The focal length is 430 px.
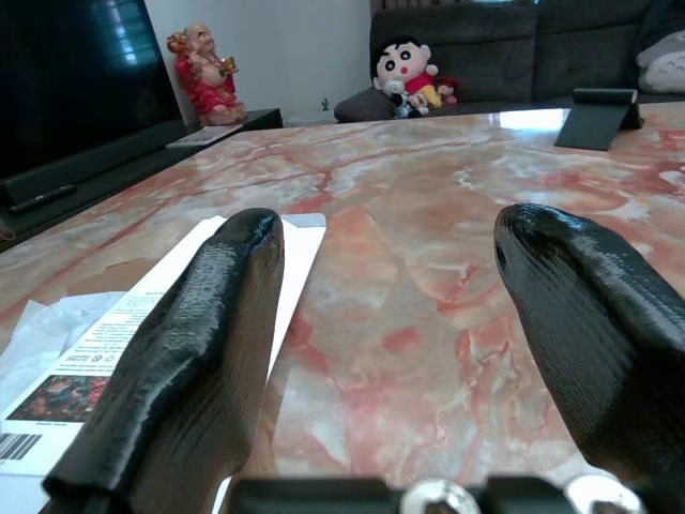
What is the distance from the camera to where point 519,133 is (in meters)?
0.610

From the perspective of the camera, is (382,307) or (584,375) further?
(382,307)

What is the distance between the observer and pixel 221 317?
0.198 feet

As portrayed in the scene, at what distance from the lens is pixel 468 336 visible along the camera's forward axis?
26.2cm

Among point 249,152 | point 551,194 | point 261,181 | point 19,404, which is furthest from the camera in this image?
point 249,152

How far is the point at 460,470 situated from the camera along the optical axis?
18.9cm

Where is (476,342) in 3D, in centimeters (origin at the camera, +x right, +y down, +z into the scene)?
(8.0, 5.3, 25.7)

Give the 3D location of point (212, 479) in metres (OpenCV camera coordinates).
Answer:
(-0.019, 0.035, 0.067)

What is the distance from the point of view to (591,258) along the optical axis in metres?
0.067

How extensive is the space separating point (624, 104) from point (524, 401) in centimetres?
45.9

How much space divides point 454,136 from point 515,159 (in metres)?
0.142

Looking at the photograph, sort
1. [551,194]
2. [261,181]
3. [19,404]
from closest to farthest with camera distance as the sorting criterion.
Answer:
[19,404]
[551,194]
[261,181]

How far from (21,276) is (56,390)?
0.858 feet

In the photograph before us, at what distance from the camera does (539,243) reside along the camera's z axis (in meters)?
0.078

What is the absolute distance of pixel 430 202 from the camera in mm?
445

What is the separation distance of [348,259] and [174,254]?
151 millimetres

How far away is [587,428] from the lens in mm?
69

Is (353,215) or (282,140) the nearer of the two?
(353,215)

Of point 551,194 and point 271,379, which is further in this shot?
point 551,194

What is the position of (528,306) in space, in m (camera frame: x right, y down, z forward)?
(0.037, 0.011, 0.086)

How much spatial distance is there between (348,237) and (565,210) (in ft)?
0.640

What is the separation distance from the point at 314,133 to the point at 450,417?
67.1 centimetres

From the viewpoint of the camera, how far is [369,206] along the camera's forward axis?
460 millimetres
